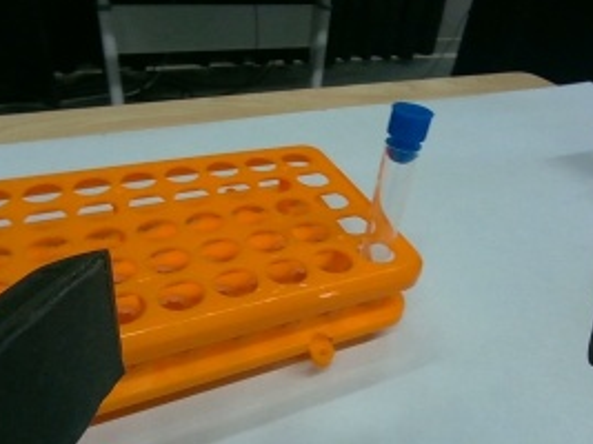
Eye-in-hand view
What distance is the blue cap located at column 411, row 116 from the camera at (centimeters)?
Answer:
18.0cm.
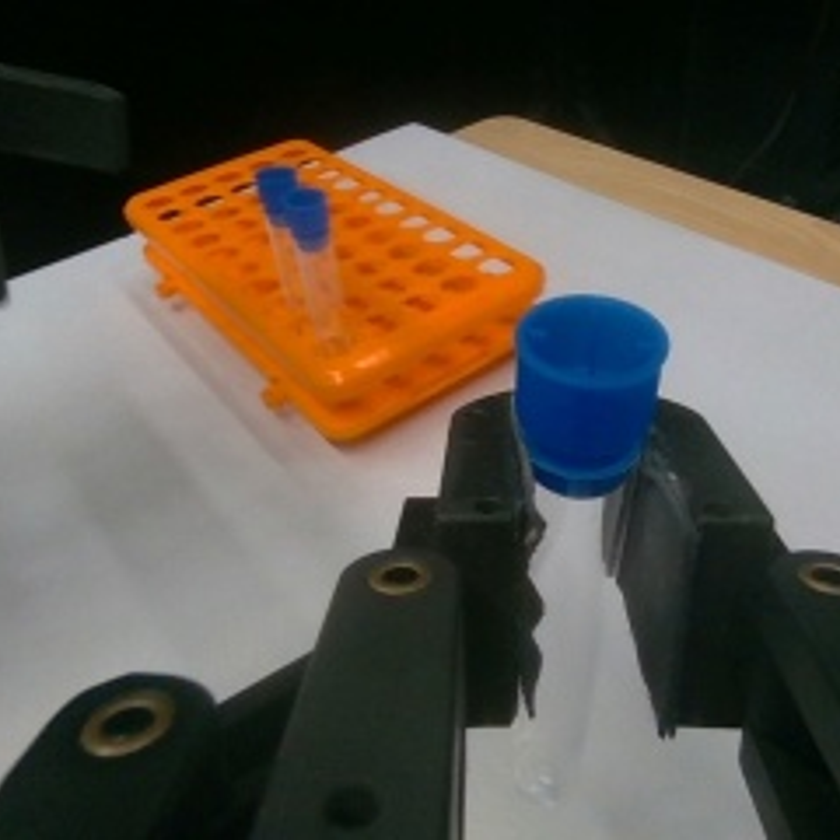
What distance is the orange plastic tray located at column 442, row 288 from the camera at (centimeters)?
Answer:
34.7cm.
